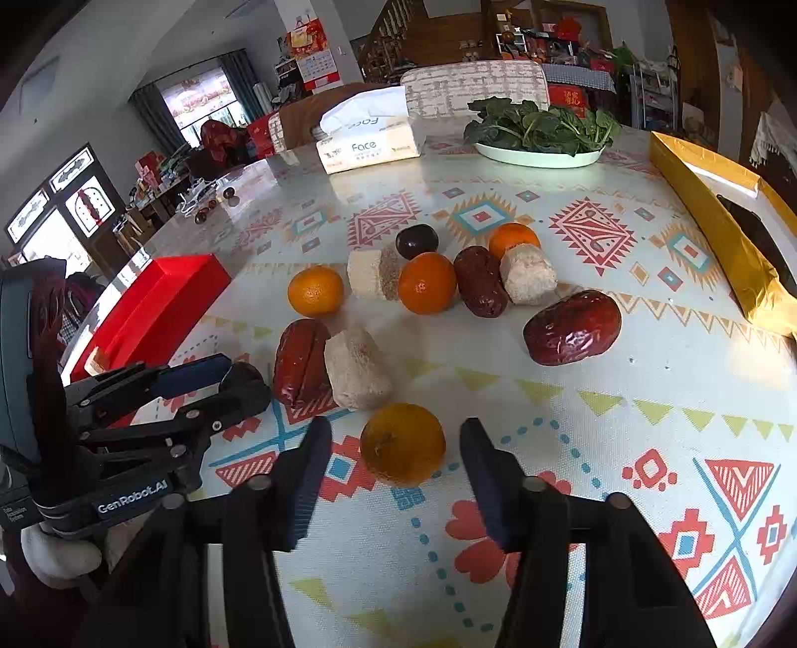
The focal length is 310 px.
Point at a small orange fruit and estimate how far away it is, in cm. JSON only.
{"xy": [317, 289], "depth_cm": 17.8}
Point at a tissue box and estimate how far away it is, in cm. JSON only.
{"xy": [374, 140], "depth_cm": 33.7}
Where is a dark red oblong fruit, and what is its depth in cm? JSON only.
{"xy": [579, 327], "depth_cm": 11.4}
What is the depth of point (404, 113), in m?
0.326
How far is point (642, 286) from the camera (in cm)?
14.4
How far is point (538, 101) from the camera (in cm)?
55.8
